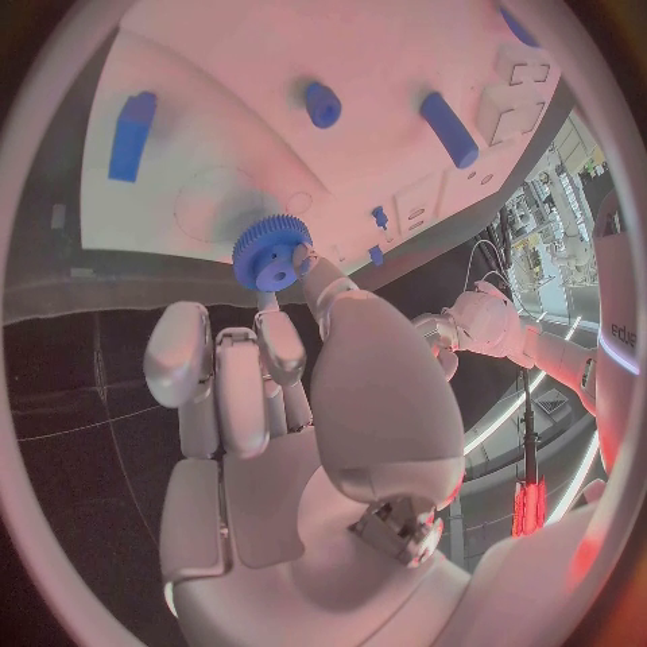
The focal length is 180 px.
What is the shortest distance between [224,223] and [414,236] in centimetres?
32.7

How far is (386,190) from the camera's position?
6.18 inches

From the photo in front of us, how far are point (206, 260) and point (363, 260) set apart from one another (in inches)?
10.44

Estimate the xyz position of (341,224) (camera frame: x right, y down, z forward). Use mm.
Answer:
(27, -88, 190)

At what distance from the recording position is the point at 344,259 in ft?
0.949

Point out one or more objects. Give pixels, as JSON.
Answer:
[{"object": "blue gear", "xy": [271, 255]}]

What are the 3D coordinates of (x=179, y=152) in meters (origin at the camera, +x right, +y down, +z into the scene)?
(-0.070, -0.069, 0.060)

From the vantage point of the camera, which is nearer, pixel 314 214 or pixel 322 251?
pixel 314 214

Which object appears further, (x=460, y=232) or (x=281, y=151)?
(x=460, y=232)

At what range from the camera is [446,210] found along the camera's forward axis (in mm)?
231

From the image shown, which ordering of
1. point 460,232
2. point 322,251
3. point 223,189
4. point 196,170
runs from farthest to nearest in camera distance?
point 460,232
point 322,251
point 223,189
point 196,170

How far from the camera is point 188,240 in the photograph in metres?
0.114

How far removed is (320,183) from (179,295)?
184mm

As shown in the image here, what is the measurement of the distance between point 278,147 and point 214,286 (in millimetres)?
163

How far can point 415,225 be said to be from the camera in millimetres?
239

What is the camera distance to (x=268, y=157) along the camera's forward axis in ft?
0.291

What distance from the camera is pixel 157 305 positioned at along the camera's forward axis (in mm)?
165

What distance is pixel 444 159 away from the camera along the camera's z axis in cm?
12.7
